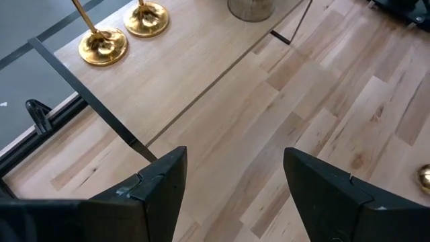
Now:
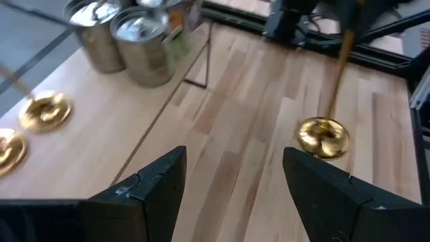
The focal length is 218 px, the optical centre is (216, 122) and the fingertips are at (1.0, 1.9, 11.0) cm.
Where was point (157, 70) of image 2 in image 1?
[260, 2]
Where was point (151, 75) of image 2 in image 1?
[252, 5]
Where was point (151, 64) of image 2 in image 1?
out of view
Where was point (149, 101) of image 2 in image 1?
[241, 35]
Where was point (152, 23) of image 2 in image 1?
out of view
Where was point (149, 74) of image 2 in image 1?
[250, 3]
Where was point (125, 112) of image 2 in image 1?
[212, 42]
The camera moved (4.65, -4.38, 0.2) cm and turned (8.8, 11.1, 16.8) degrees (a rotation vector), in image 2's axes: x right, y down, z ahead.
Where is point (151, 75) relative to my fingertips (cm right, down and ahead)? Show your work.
In image 1: (252, 5)
Lens distortion: small
Without the rotation = (252, 5) rotated by (-8.8, -11.1, -16.8) degrees = (181, 46)
Disparity in x = 181 - 151 = 30 px
Pixels from centre = 181 - 216 = -35 px
Depth = (focal length × move right - pixels from centre × move ahead) / disparity = (218 × 4.65 - (-35) × 0.2) / 30 = (1013.7 - (-7)) / 30 = 1020.7 / 30 = 34.0 cm
Right of the camera = (x - centre x) × depth / focal length = (151 - 216) × 34.0 / 218 = -10.1 cm
Down from the camera = (y - centre y) × depth / focal length = (75 - 122) × 34.0 / 218 = -7.3 cm
Offset = (right, down, depth) - fingertips = (-10.1, -7.3, 34.0) - (1.0, 1.9, 11.0) = (-11.1, -9.2, 23.0) cm
Would the fingertips close on that exact spot? no
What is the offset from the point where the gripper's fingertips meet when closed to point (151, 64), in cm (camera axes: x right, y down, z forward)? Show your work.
In image 1: out of view, so can't triangulate
Estimated depth ≈ 31.3 cm
Right of the camera = (x - centre x) × depth / focal length = (151 - 216) × 31.3 / 218 = -9.3 cm
Down from the camera = (y - centre y) × depth / focal length = (64 - 122) × 31.3 / 218 = -8.3 cm
Offset = (right, down, depth) - fingertips = (-9.3, -8.3, 31.3) - (1.0, 1.9, 11.0) = (-10.3, -10.2, 20.3) cm
Would the fingertips close on that exact spot? no
